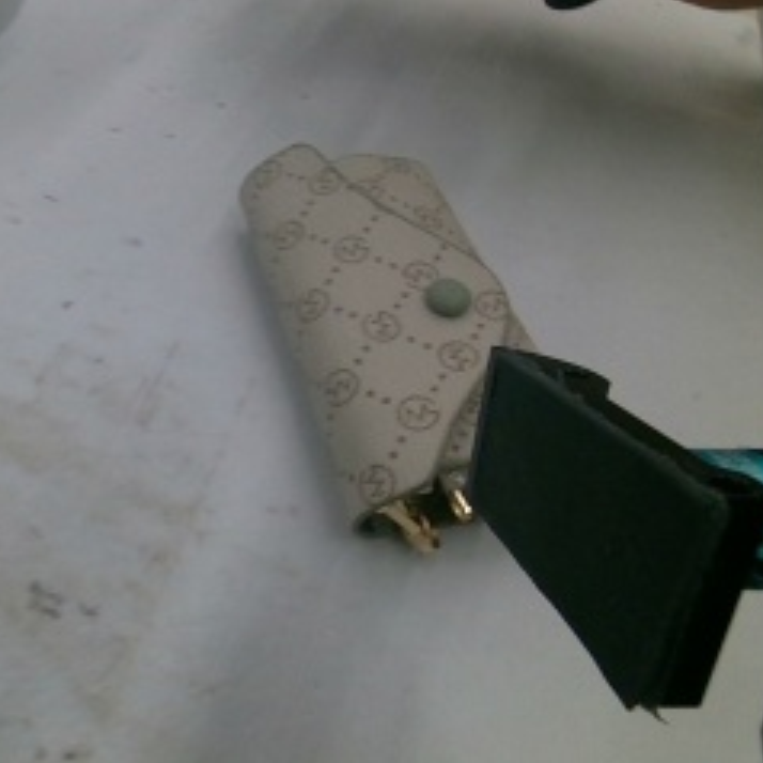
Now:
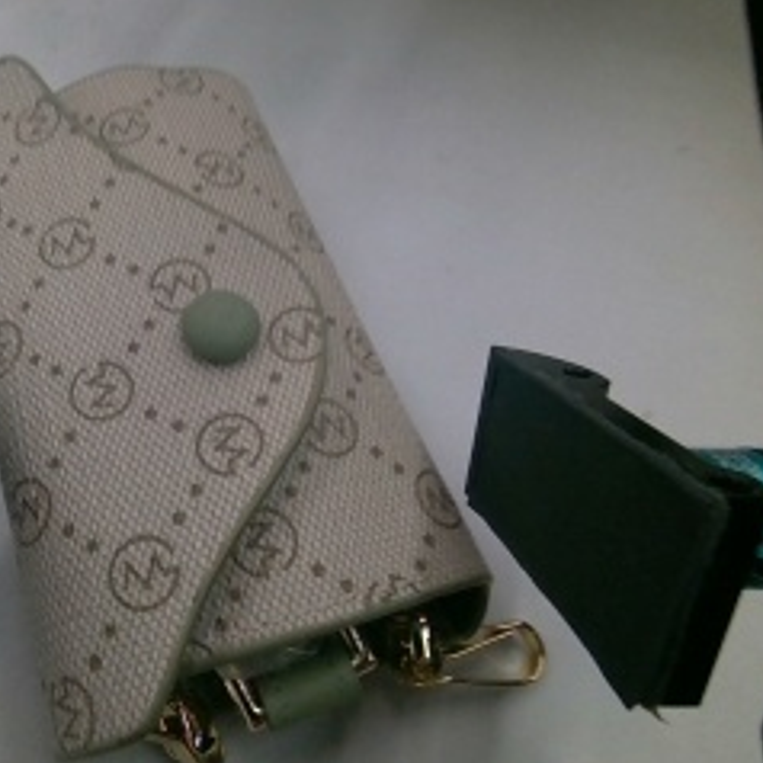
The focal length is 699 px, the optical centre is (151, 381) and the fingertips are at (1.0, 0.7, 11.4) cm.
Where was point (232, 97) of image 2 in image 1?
[427, 177]
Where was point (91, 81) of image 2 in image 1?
[342, 161]
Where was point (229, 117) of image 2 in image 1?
[426, 189]
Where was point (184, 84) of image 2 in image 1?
[398, 167]
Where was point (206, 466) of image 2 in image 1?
[446, 366]
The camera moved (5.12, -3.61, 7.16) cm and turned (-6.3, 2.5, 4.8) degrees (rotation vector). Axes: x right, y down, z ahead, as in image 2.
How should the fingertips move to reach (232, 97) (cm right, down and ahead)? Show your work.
In image 1: (427, 177)
Lens distortion: small
Without the rotation = (427, 177) rotated by (6.3, -2.5, -4.8) degrees = (381, 72)
Shift in x = 381 − 232 = 149 px
Pixels from centre = 381 − 151 = 230 px
Depth = (focal length × move right − pixels from centre × move ahead) ÷ shift = (699 × 5.12 − 230 × 7.16) ÷ 149 = (3578.88 − 1646.8) ÷ 149 = 1932.08 ÷ 149 = 13.0 cm
Right of the camera = (x − centre x) × depth ÷ focal length = (232 − 151) × 13.0 ÷ 699 = 1.5 cm
Down from the camera = (y − centre y) × depth ÷ focal length = (97 − 381) × 13.0 ÷ 699 = -5.3 cm
From the fingertips = (right, down, depth) − fingertips = (1.5, -5.3, 13.0) − (1.0, 0.7, 11.4) = (0.5, -6.0, 1.6) cm
Between the fingers? no
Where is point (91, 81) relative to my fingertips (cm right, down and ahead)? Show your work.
In image 1: (342, 161)
Lens distortion: small
Without the rotation = (342, 161) rotated by (6.3, -2.5, -4.8) degrees = (294, 61)
Shift in x = 294 − 91 = 203 px
Pixels from centre = 294 − 151 = 143 px
Depth = (focal length × move right − pixels from centre × move ahead) ÷ shift = (699 × 5.12 − 143 × 7.16) ÷ 203 = (3578.88 − 1023.88) ÷ 203 = 2555 ÷ 203 = 12.6 cm
Right of the camera = (x − centre x) × depth ÷ focal length = (91 − 151) × 12.6 ÷ 699 = -1.1 cm
Down from the camera = (y − centre y) × depth ÷ focal length = (81 − 381) × 12.6 ÷ 699 = -5.4 cm
From the fingertips = (right, down, depth) − fingertips = (-1.1, -5.4, 12.6) − (1.0, 0.7, 11.4) = (-2.1, -6.1, 1.2) cm
Between the fingers? no
